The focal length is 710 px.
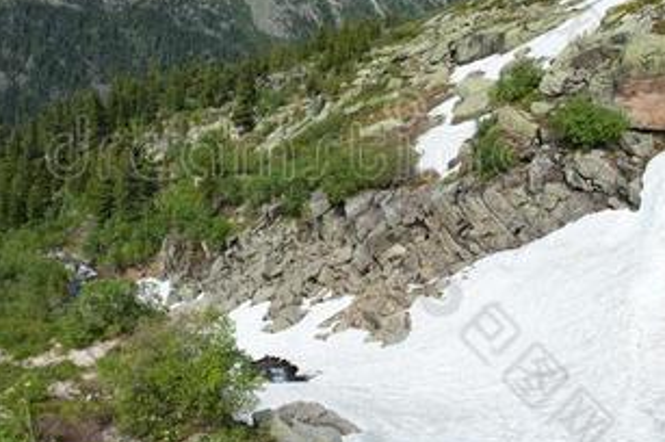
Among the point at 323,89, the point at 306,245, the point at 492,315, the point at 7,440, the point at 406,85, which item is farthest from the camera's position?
the point at 323,89

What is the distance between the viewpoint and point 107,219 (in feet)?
219

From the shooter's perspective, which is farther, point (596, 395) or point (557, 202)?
point (557, 202)

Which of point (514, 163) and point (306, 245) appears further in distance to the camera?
point (306, 245)

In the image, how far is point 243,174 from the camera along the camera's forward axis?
183ft

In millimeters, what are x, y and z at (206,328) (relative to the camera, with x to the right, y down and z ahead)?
(-3915, 3272, 22457)

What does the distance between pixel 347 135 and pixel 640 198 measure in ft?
75.7

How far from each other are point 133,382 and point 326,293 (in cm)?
1553

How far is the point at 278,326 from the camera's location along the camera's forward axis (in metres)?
34.0

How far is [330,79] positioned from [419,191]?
40.5m

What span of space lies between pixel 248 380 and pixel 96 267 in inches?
1802

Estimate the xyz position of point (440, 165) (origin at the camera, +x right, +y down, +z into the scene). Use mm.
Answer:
(5575, -2919, 37027)

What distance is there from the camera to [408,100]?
49.3 metres

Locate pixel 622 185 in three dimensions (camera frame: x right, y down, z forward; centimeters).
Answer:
(1137, -147, 2843)

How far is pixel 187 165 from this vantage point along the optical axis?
68912 mm

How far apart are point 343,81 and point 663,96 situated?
141 ft

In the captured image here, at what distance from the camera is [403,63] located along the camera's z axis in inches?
2512

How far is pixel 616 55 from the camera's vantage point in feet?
108

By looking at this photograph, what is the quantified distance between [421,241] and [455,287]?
3.79 m

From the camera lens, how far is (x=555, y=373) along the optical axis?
2130cm

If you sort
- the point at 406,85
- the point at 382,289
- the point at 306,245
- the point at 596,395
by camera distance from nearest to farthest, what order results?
the point at 596,395
the point at 382,289
the point at 306,245
the point at 406,85

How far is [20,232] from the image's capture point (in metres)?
74.1

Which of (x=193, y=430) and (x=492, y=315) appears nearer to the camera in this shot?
(x=193, y=430)
